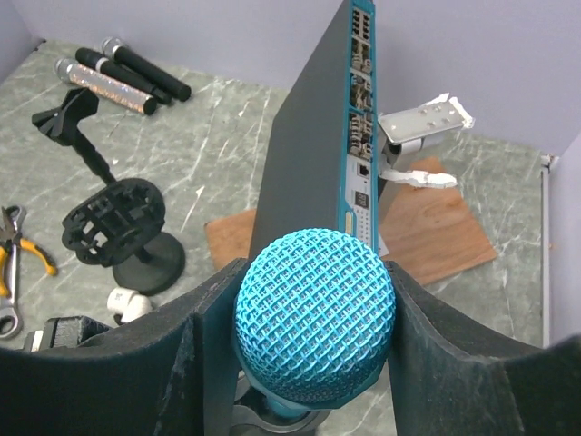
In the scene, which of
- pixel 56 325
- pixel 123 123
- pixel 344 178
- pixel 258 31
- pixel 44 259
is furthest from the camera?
pixel 123 123

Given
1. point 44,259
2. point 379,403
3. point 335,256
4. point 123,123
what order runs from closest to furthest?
point 335,256 → point 379,403 → point 44,259 → point 123,123

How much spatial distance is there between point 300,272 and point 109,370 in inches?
2.16

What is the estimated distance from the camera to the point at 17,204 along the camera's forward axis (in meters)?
0.726

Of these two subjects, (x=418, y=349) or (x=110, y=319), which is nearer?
(x=418, y=349)

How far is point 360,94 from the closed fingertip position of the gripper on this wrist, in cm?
33.4

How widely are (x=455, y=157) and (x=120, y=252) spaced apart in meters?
0.598

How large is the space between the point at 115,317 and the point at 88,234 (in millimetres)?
221

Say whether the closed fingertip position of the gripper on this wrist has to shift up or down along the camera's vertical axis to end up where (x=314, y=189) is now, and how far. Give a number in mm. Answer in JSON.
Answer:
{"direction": "up", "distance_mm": 49}

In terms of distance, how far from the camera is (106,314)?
61.9 cm

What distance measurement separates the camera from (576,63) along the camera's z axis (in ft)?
1.882

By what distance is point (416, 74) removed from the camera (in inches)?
27.43

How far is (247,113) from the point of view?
80.8 cm

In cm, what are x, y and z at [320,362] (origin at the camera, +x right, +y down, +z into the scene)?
(0.8, 3.6, 9.7)

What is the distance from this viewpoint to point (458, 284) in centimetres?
60.9

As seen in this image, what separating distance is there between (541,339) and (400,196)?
0.314 metres

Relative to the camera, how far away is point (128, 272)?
2.081ft

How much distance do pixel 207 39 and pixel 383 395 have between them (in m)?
0.721

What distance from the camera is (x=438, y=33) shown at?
24.37 inches

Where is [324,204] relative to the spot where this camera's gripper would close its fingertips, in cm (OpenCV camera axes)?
(2.4, -3.1, 23.4)

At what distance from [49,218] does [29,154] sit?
0.516ft

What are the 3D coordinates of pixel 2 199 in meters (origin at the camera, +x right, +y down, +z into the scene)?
(-0.498, -0.033, 0.733)

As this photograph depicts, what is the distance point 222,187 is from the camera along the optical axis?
28.47 inches

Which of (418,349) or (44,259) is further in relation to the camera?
(44,259)

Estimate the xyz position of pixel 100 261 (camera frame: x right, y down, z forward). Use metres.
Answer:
(-0.198, 0.045, 0.434)

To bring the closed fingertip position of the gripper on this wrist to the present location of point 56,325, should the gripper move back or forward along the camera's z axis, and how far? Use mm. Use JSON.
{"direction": "forward", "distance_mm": 55}

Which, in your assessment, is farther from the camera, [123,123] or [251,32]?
[123,123]
